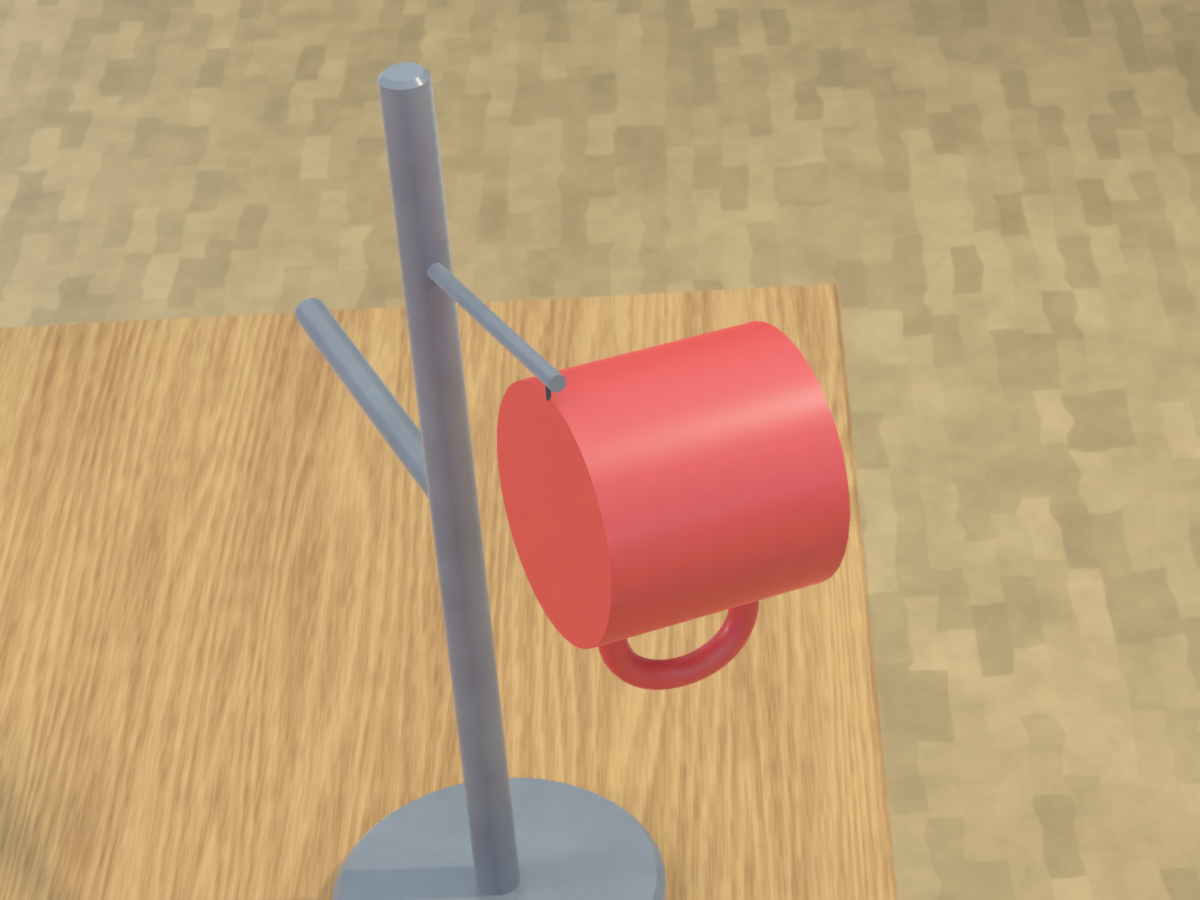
1. Can you tell me which is farther away, the point at (x=981, y=114) or the mug at pixel (x=673, y=493)? Reply in plain English.
The point at (x=981, y=114), I'd say.
2. Between the point at (x=634, y=477) and the point at (x=706, y=738), what's closest to the camera? Reply in plain English.
Pretty sure it's the point at (x=634, y=477).
3. Which lies at the greater depth: the point at (x=683, y=223) or the point at (x=650, y=451)? Reply in plain English.
The point at (x=683, y=223).
4. Can you tell how far the point at (x=444, y=693) is from the camera? In inches, please. Roughly is fine. Reply in plain English.
The camera is 51 inches from the point at (x=444, y=693).
5. What distance is the point at (x=482, y=632) from the camera at? In inches, please. Roughly is fine. Reply in plain English.
Roughly 43 inches from the viewpoint.
